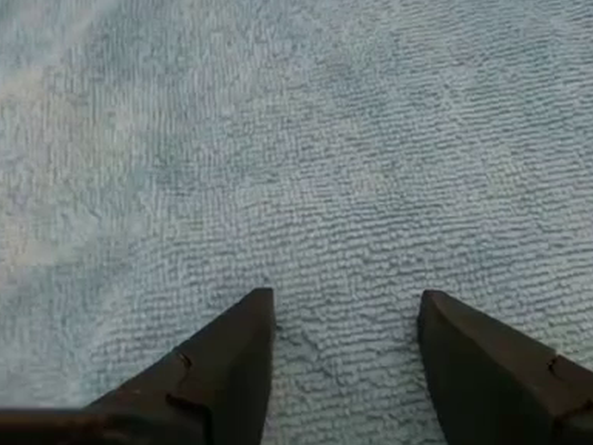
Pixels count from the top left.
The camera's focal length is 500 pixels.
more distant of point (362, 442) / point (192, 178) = Point (192, 178)
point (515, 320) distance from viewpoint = 0.10 m
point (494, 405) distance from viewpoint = 0.07 m
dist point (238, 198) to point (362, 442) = 0.06 m
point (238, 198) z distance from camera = 0.12 m
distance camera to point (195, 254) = 0.11 m
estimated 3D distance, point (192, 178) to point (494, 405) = 0.08 m
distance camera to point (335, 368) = 0.10 m
